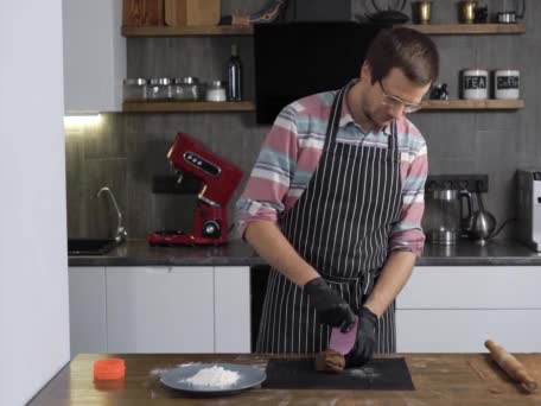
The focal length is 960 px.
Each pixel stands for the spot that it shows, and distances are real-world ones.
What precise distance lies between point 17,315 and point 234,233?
2.54 m

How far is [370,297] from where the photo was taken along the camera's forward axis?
2425mm

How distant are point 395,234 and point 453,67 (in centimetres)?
194

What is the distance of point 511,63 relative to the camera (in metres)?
4.34

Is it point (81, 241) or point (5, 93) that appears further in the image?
point (81, 241)

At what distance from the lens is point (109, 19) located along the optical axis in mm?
4115

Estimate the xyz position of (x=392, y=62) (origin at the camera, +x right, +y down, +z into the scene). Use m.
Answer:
(0.29, -0.33, 2.25)

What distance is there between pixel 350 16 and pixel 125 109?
1096 millimetres

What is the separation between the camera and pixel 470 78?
13.9 ft

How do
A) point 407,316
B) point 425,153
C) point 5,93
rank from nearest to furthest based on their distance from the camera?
point 5,93 < point 425,153 < point 407,316

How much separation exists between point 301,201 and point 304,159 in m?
0.12

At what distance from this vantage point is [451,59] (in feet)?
14.3

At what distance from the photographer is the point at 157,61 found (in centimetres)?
444

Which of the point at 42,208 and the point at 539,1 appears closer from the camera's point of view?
the point at 42,208

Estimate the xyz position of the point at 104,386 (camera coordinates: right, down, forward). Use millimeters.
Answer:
(-360, 399, 2091)

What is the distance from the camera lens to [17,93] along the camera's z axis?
6.26ft

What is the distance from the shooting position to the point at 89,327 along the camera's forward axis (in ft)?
13.0

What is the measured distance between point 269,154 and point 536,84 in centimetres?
227

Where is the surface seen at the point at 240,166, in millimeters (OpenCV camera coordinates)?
(-141, -169, 4467)

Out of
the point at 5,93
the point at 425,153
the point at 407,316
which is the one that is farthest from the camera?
the point at 407,316

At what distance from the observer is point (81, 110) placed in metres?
4.17

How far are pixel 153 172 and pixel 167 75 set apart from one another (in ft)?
1.51

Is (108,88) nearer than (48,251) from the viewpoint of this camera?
No
